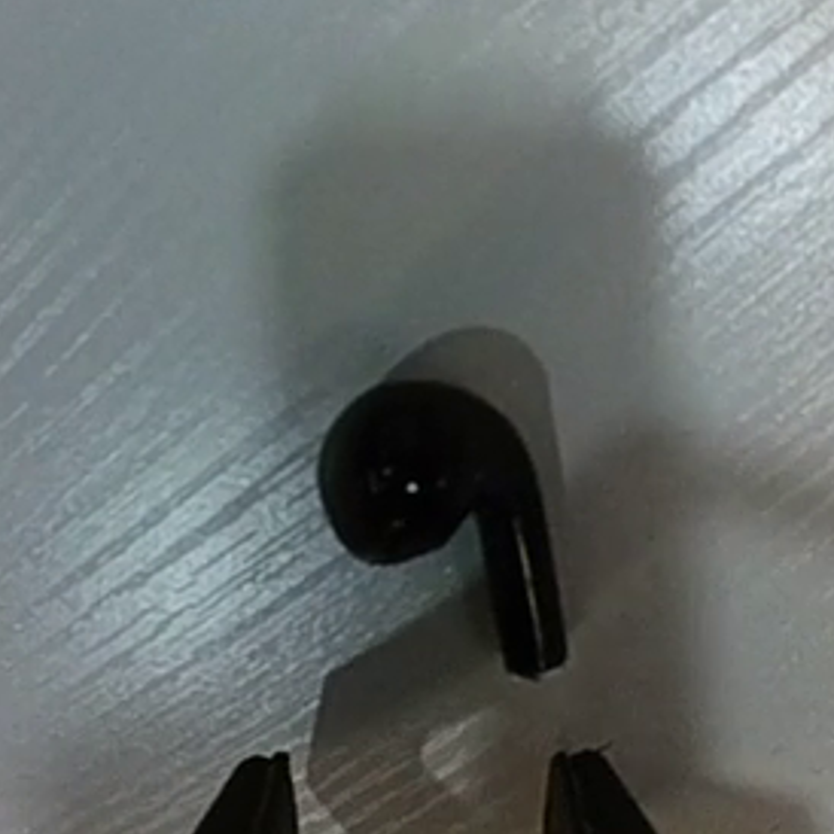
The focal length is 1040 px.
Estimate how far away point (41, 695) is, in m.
0.108
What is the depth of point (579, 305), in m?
0.094
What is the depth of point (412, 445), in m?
0.088
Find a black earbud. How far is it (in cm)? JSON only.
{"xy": [424, 458], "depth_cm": 8.8}
